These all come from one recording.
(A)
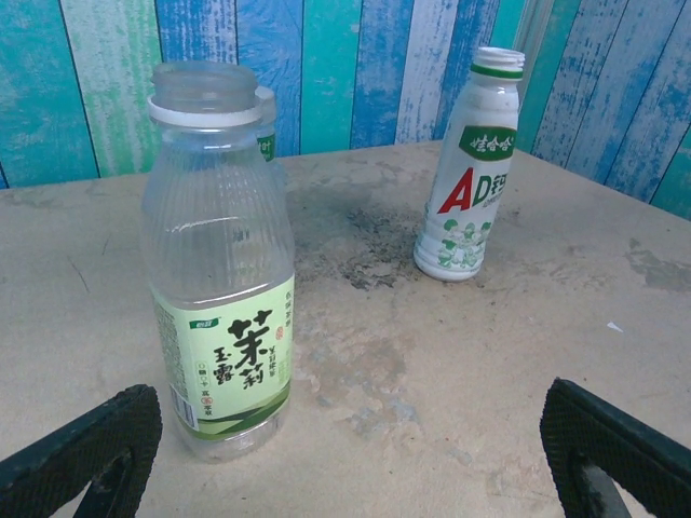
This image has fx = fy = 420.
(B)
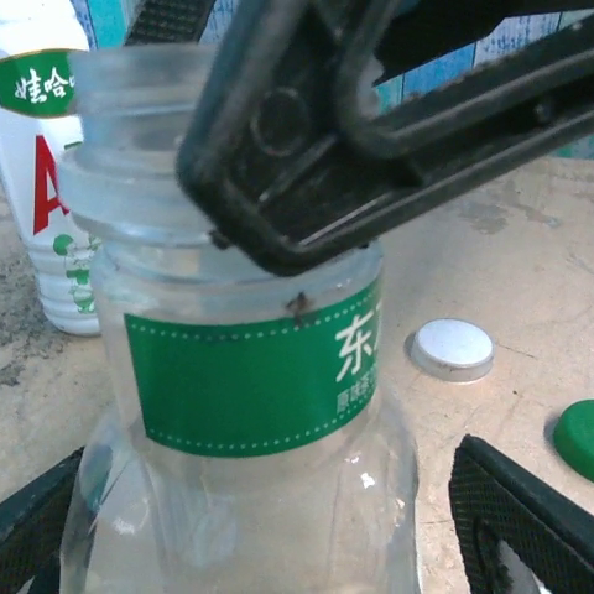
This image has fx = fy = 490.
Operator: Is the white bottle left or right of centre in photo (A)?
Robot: Right.
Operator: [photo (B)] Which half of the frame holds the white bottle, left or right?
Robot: Left.
